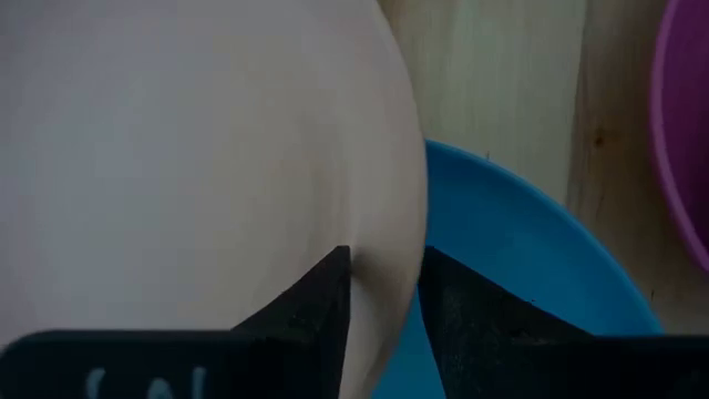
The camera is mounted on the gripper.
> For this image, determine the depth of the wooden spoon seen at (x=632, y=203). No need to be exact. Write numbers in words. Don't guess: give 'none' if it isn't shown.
none
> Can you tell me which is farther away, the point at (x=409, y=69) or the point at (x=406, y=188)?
the point at (x=409, y=69)
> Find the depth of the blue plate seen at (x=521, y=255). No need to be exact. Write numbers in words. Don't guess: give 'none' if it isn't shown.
thirteen centimetres
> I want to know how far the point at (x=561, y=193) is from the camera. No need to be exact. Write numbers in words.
fourteen centimetres
